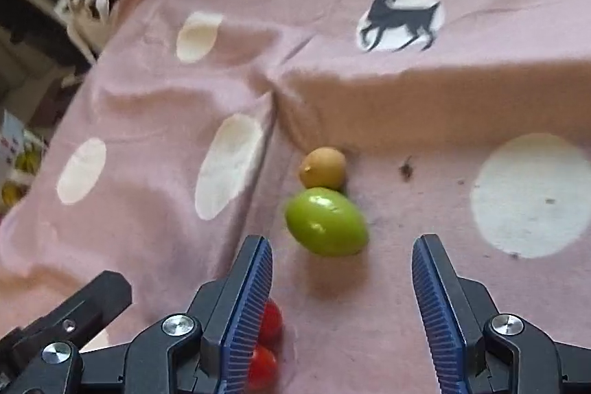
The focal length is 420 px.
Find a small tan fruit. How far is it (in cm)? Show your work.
Pixel: (323, 169)
Edge pixels: (299, 166), (347, 170)
Apparent size = sqrt((347 - 299)**2 + (170 - 166)**2) = 48 px
Physical size ~ 2.8 cm
Distance = focal length * physical size / apparent size = 420 * 2.8 / 48 = 24.5 cm
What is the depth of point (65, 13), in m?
0.594
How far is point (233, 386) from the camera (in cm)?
7.1
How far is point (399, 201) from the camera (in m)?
0.232
